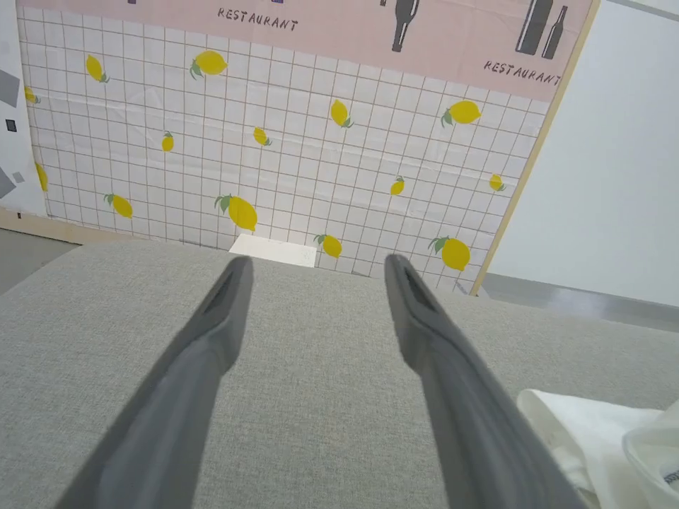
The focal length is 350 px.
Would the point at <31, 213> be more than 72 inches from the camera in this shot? No
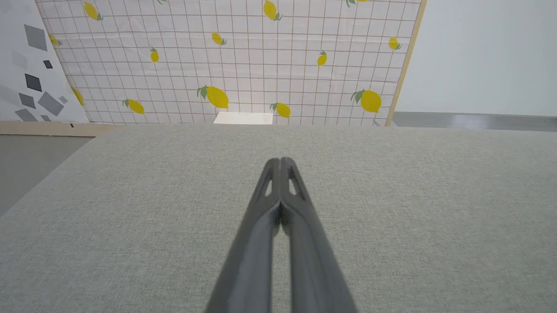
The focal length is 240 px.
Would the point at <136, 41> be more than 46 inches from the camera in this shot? No
